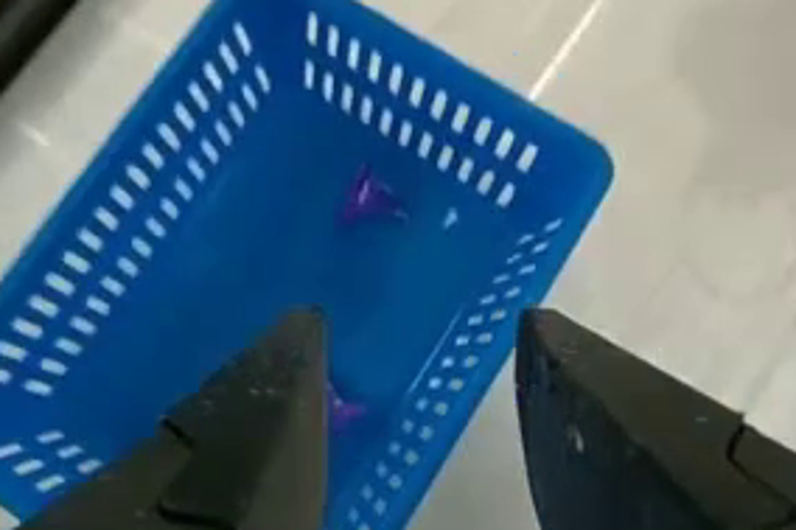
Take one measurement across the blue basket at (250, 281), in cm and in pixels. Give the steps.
Real size ≈ 11.4 cm
Opposite edges: (74, 186), (466, 425)
Size in pixels = sqrt((466 - 74)^2 + (425 - 186)^2) = 459 px
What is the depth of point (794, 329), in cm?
27.1
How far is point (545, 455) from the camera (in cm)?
9.3
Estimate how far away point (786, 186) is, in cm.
28.3
